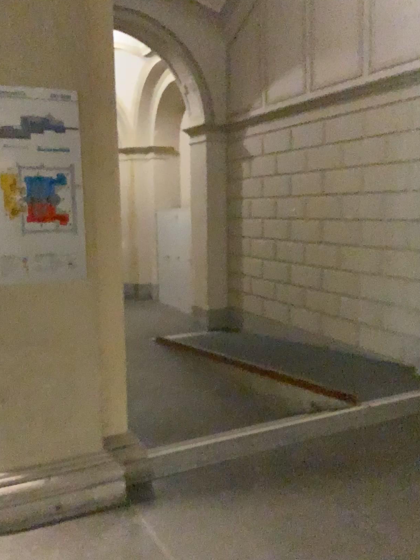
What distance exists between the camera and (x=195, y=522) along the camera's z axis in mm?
2705

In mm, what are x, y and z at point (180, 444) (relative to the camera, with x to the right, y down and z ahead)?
(-179, 998, 3377)

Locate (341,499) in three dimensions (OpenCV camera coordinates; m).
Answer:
(0.68, 1.14, 2.89)

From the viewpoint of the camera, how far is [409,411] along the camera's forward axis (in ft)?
13.2

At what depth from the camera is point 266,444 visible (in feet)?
11.6

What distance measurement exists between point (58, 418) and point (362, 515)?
1587mm

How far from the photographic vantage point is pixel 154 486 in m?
3.03

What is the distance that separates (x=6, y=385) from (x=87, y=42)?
68.4 inches

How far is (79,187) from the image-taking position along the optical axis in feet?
9.09

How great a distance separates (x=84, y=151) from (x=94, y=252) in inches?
20.4

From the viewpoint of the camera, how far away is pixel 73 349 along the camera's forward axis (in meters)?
2.84

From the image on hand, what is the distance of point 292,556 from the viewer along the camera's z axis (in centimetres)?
243

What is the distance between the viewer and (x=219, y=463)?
3.30 m

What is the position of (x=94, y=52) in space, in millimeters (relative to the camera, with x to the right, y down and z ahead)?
(-585, -1152, 2840)

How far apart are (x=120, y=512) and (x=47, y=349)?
2.96 feet

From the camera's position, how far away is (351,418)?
390cm
